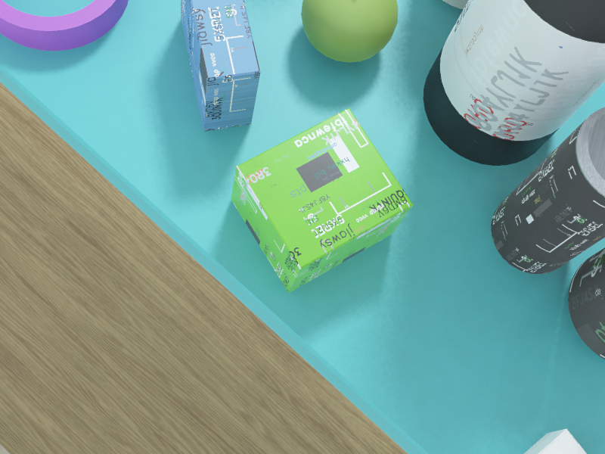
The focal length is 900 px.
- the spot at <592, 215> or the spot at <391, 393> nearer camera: the spot at <592, 215>
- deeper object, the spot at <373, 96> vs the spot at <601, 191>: the spot at <373, 96>
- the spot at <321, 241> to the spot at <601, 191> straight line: 14.5 centimetres
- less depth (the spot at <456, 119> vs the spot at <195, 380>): the spot at <456, 119>
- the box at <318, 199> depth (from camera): 48.6 centimetres
